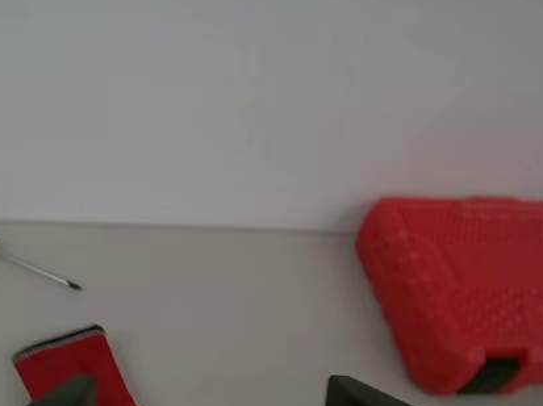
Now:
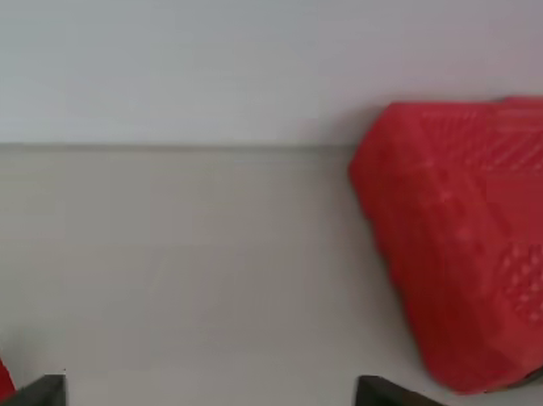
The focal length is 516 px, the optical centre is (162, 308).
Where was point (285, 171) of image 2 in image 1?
[308, 247]
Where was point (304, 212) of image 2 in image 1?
[320, 273]
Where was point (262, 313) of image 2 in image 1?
[285, 334]
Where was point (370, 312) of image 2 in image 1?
[367, 339]
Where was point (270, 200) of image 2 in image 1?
[295, 264]
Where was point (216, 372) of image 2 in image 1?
[249, 367]
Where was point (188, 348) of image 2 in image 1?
[231, 352]
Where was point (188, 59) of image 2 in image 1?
[236, 169]
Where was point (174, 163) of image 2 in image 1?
[227, 239]
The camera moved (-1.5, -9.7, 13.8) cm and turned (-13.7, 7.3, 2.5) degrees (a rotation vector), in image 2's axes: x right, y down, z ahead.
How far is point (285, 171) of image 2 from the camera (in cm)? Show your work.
In image 1: (308, 247)
Lens distortion: small
Corrected for the turn = (308, 247) rotated by (13.7, -7.3, -2.5) degrees = (240, 114)
Parallax in y = 114 - 171 = -57 px
Pixels from centre = 114 - 308 = -194 px
Depth = (focal length · move down - pixels from centre · move ahead) / parallax = (516 · (-9.7) - (-194) · 13.8) / (-57) = (-5005.2 - (-2677.2)) / (-57) = -2328 / (-57) = 40.8 cm
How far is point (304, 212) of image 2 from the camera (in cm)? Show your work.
In image 1: (320, 273)
Lens distortion: small
Corrected for the turn = (320, 273) rotated by (13.7, -7.3, -2.5) degrees = (251, 142)
Parallax in y = 142 - 212 = -70 px
Pixels from centre = 142 - 308 = -166 px
Depth = (focal length · move down - pixels from centre · move ahead) / parallax = (516 · (-9.7) - (-166) · 13.8) / (-70) = (-5005.2 - (-2290.8)) / (-70) = -2714.4 / (-70) = 38.8 cm
